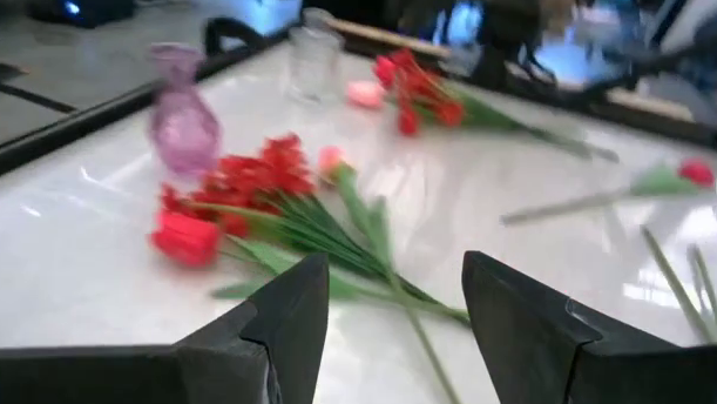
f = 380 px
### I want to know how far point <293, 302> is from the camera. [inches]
2.9 in.

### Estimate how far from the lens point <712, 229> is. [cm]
40.3 cm.

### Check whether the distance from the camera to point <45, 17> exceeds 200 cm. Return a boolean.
True

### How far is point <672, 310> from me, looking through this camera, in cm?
30.7 cm.

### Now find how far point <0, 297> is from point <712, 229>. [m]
0.635 m.

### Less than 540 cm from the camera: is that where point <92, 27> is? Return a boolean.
True

